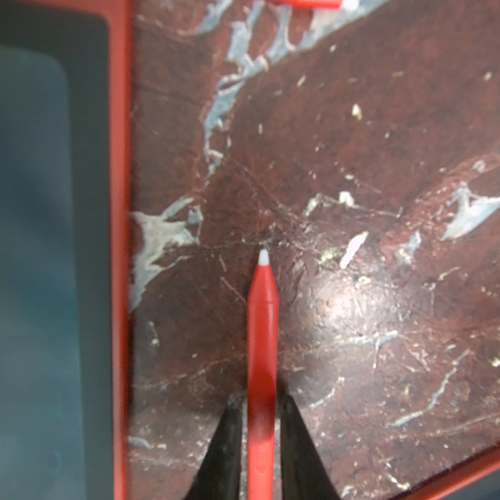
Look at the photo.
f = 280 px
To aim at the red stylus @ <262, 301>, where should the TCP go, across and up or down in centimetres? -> Translate 0.1 cm to the right and 3.8 cm up.
